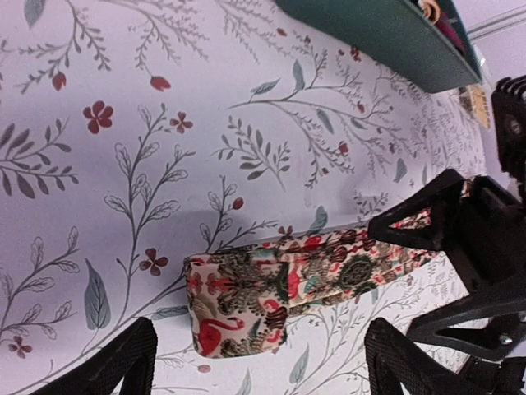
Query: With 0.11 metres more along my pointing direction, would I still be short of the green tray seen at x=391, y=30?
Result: yes
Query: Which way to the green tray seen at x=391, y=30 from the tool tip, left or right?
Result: right
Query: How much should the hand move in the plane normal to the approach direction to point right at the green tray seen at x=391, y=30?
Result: right: 0.114 metres / up: 0.130 metres
